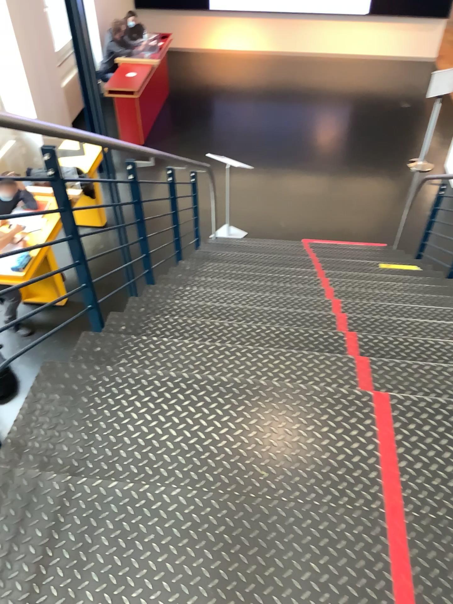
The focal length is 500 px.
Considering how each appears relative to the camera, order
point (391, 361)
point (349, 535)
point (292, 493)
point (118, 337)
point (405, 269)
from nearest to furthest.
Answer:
point (349, 535) → point (292, 493) → point (391, 361) → point (118, 337) → point (405, 269)

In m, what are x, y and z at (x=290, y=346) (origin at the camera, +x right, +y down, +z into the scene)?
(0.27, 0.22, 2.13)

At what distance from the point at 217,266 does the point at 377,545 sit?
9.20 feet

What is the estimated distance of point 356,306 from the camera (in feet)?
9.33

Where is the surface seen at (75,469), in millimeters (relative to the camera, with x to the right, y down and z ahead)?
(-430, 499, 1440)

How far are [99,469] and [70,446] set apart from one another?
125 millimetres

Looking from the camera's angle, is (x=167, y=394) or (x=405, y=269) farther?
(x=405, y=269)

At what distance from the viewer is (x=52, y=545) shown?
129cm

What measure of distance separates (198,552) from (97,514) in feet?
0.96

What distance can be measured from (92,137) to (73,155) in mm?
178

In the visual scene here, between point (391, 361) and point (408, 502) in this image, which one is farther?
point (391, 361)

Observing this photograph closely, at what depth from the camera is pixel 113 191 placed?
255cm

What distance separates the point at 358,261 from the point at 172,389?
10.7ft

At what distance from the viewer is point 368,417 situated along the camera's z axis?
1.58 metres

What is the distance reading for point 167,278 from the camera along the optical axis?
11.4 feet

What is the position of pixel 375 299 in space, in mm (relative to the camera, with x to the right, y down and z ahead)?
(916, 25, 3072)

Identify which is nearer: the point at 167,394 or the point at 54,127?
the point at 54,127

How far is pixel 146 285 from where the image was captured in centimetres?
320

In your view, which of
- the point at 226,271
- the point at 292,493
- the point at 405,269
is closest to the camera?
the point at 292,493

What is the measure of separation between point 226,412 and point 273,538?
1.34 ft

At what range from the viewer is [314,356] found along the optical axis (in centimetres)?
203

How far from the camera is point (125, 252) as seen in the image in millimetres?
2879

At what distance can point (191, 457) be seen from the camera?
4.82 feet
